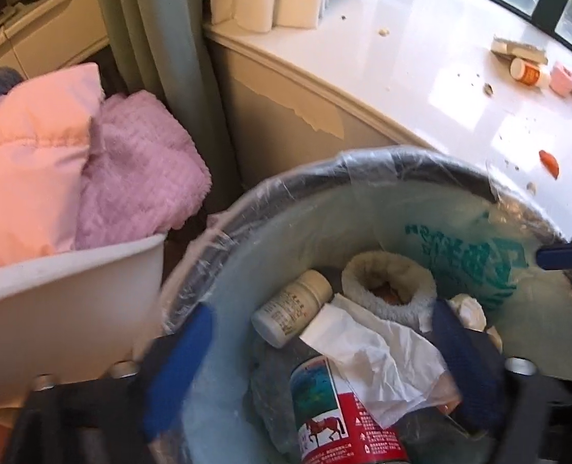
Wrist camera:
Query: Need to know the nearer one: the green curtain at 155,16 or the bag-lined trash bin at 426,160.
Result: bag-lined trash bin
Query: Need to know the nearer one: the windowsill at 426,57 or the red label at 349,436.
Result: red label
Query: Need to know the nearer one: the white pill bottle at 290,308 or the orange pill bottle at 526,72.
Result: white pill bottle
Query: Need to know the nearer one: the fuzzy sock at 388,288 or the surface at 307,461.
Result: surface at 307,461
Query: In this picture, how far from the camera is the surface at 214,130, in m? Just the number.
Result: 0.614
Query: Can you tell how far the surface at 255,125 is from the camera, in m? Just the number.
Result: 0.634
